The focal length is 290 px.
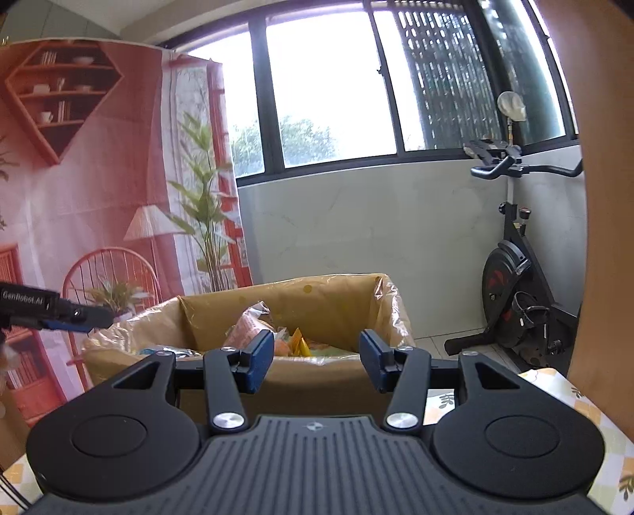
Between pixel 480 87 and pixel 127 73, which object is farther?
pixel 480 87

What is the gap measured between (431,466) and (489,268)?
5.248 feet

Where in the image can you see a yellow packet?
(299, 345)

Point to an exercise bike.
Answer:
[515,277]

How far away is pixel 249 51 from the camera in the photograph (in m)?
1.625

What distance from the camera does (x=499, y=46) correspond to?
45.36 inches

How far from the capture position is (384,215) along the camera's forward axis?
1.563m

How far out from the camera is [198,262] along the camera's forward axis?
4.095 feet

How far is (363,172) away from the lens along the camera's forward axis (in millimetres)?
1530

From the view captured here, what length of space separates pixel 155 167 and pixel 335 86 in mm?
1180

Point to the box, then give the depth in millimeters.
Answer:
(329, 305), 366 millimeters

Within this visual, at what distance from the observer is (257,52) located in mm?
1609

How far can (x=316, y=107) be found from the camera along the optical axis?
5.393 ft

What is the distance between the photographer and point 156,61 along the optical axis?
0.990 meters

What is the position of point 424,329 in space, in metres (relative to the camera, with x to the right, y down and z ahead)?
(0.660, 0.377, 1.654)

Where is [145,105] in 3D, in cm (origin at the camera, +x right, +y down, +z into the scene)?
(-71.7, -68.4, 98.4)

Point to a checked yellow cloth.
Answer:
[555,388]

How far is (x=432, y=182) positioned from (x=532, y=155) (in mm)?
584

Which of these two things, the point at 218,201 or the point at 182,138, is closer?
the point at 182,138

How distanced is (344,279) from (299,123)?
5.228ft

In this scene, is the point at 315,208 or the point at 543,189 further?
the point at 315,208
